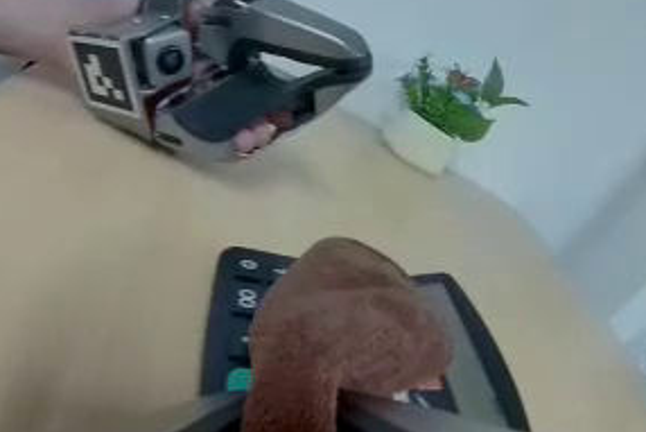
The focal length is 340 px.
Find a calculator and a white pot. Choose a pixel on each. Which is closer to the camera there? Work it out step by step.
Calculator: pixel (477, 390), depth ~ 15.0 cm
White pot: pixel (428, 148), depth ~ 55.6 cm
Depths: 15.0 < 55.6
Answer: calculator
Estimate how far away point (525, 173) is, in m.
0.809
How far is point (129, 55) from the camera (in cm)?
17.0
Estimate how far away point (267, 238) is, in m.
0.224
